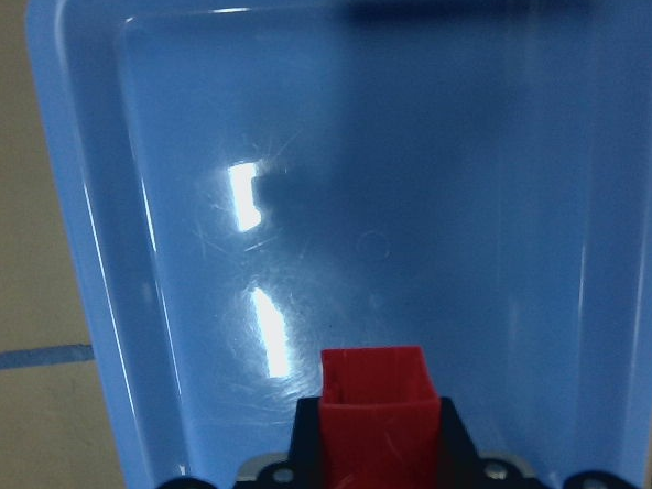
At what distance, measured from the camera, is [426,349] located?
0.268 m

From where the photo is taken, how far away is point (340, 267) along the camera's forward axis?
0.836 ft

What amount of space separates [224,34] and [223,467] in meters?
0.224

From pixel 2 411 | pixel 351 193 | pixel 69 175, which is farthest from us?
pixel 2 411

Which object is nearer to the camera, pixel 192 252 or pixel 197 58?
pixel 197 58

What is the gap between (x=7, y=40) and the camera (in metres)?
0.224

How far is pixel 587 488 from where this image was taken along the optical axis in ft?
0.335

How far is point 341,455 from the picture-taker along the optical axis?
0.434 feet

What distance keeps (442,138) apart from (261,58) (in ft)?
0.296

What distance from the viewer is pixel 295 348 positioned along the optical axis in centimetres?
26.6

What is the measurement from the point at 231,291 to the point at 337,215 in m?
0.065

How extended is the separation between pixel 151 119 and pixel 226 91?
0.037m

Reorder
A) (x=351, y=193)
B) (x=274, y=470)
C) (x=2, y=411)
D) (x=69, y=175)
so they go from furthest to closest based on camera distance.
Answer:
(x=2, y=411) → (x=351, y=193) → (x=69, y=175) → (x=274, y=470)

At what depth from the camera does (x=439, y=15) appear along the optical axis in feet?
0.740

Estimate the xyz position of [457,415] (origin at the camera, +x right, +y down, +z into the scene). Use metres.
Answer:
(0.037, 0.049, 0.144)

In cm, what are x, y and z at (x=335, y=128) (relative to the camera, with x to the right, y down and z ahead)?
(0.4, -5.4, 23.7)

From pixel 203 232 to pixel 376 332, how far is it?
0.331ft

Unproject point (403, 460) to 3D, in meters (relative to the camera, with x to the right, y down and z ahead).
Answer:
(0.020, 0.057, 0.133)

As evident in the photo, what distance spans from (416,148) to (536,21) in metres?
0.076

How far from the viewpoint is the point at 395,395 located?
5.74 inches

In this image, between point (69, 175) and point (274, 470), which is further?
point (69, 175)

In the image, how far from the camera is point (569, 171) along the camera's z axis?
0.807 ft

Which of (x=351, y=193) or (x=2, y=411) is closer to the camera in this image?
(x=351, y=193)
